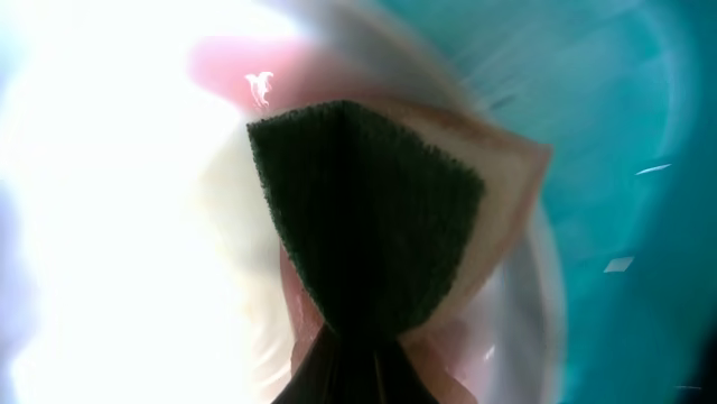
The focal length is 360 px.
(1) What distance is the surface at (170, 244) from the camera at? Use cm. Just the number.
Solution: 11.3
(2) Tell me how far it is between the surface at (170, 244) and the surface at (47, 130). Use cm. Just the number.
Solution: 4.9
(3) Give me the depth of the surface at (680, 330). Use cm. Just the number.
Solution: 8.8
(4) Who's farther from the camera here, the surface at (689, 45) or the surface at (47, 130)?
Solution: surface at (47, 130)
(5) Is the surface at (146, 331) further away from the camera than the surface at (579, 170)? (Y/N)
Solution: Y
